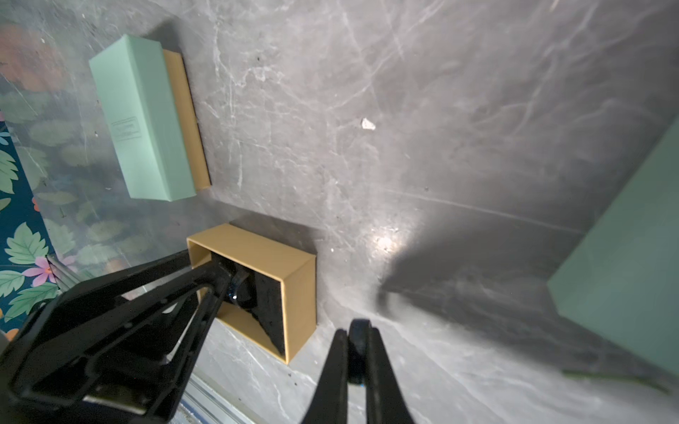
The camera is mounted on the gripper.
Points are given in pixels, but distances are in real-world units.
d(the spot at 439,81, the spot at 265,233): 0.118m
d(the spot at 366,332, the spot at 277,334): 0.063m
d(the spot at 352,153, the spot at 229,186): 0.091m
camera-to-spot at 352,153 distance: 0.104m
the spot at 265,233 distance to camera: 0.146m
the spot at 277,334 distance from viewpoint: 0.131m
